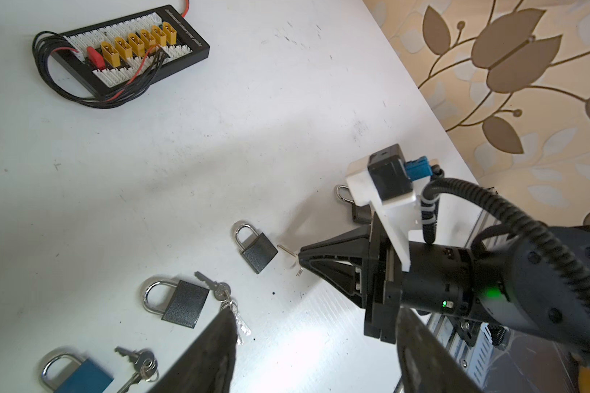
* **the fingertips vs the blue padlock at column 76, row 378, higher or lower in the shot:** higher
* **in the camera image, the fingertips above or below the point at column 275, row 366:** above
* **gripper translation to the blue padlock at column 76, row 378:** 17 centimetres left, 11 centimetres down and 4 centimetres forward
